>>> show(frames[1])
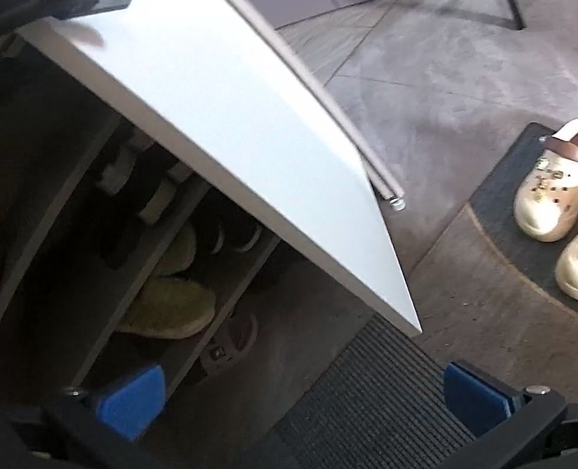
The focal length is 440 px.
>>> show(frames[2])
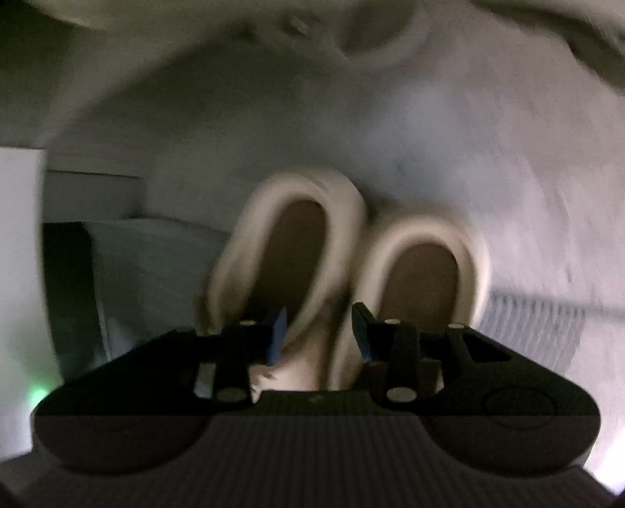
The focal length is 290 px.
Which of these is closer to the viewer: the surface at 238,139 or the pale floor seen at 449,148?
The pale floor seen at 449,148 is in front.
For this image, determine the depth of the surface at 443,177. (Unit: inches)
It's about 8 inches away.
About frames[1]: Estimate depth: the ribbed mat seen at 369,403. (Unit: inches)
Approximately 27 inches.
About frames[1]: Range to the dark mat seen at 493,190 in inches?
Somewhere near 30 inches.
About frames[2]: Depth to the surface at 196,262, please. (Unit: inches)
The camera is 12 inches from the surface at 196,262.
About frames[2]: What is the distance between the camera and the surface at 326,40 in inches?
Close to 8 inches.
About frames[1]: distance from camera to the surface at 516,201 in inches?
I'd say 27 inches.
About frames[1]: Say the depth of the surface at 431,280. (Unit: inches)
Estimated at 30 inches.
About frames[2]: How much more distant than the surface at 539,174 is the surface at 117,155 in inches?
6 inches behind.
